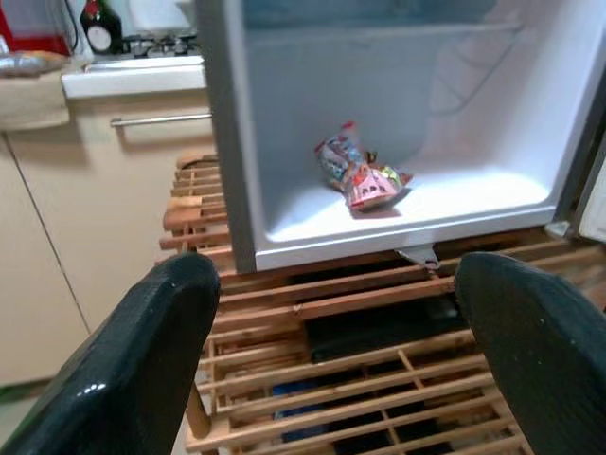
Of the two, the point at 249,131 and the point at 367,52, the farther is the point at 367,52.
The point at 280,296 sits 0.381 metres from the camera.
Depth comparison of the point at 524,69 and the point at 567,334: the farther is the point at 524,69.
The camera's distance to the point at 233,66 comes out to 0.316 metres.
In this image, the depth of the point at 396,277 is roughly 0.407 metres.
